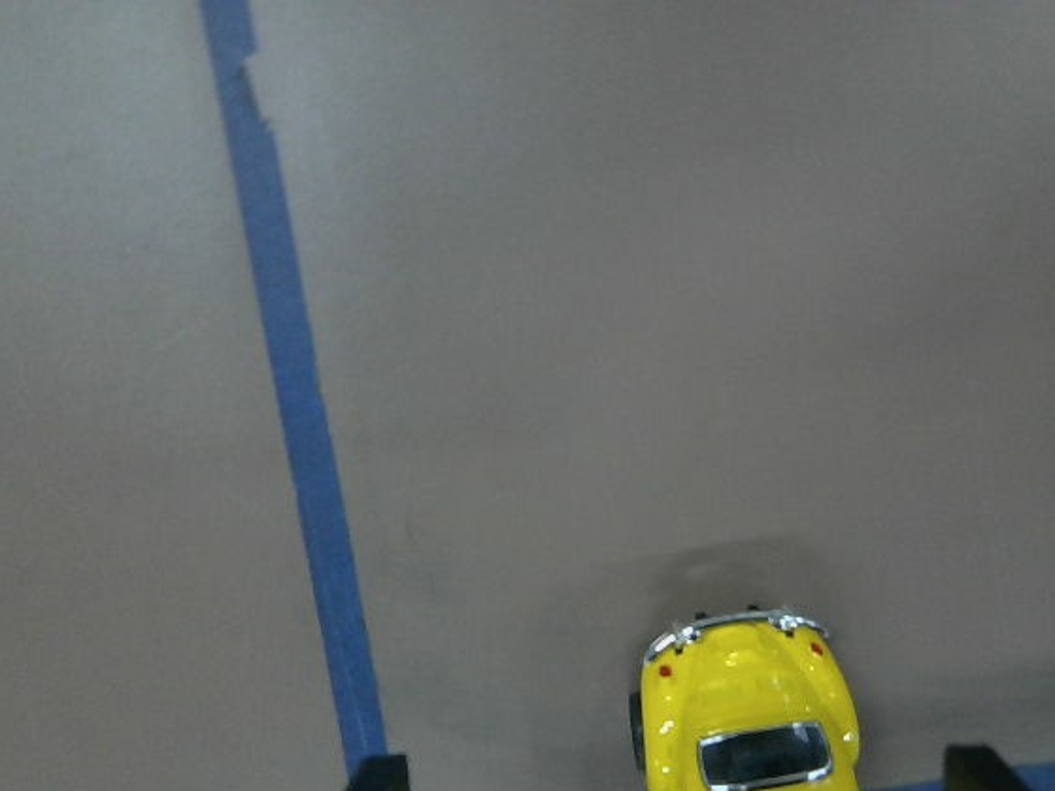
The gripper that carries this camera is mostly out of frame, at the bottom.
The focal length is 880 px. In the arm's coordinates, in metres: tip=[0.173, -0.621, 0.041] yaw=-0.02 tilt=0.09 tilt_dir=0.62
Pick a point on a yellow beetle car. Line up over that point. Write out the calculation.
Yellow beetle car: at (742, 706)
Spot straight below the gripper: (653, 717)
Gap right in the image ~ 0.018 m
Gap up in the image ~ 0.003 m
Image right, in the arm's axes = (cos(yaw), sin(yaw)) = (cos(-0.02), sin(-0.02)) = (1.000, -0.020)
Image up, in the arm's axes = (-sin(yaw), cos(yaw)) = (0.020, 1.000)
Move = gap right * image right + gap up * image up = 0.018 * (1.000, -0.020) + 0.003 * (0.020, 1.000) = (0.018, 0.003) m
New position = tip + move = (0.173, -0.621) + (0.018, 0.003) = (0.191, -0.618) m
Distance to move = sqrt(0.018**2 + 0.003**2) = 0.018 m
Lined up to begin with (within 0.02 m)? 0.018 < 0.02, so yes
